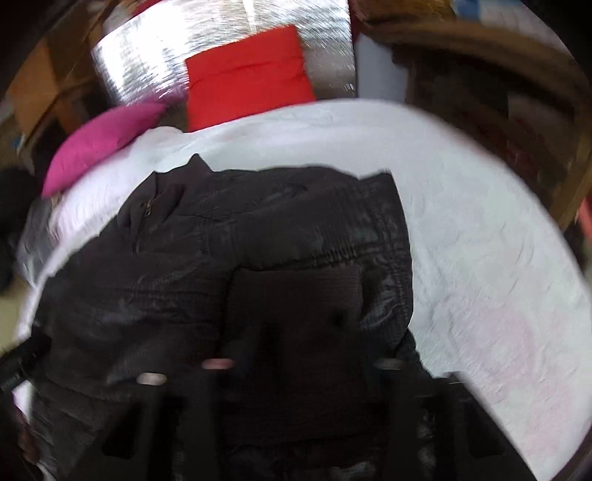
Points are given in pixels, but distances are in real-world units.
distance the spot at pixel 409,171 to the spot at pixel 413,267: 14.6 centimeters
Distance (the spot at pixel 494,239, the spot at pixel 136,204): 43.4 centimeters
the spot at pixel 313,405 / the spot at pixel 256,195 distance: 18.8 centimeters
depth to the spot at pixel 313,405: 8.6 centimeters
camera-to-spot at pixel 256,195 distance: 21.5 centimeters
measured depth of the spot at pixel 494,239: 16.7 centimeters
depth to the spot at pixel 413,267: 16.7 centimeters
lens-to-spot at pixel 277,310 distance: 13.6 centimeters
